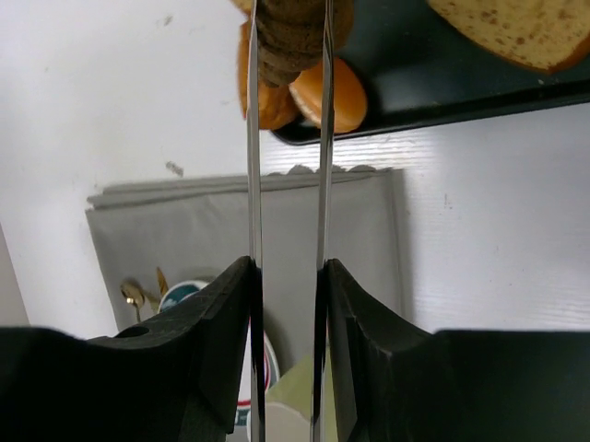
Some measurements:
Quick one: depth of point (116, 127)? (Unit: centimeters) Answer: 48.9
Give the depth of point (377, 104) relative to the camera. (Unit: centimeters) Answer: 31.0
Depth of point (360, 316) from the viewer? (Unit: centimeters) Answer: 8.5
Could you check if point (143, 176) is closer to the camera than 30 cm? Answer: no
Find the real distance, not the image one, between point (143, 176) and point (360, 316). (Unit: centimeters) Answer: 46.6
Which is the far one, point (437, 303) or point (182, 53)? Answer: point (182, 53)
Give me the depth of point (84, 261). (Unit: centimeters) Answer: 60.7
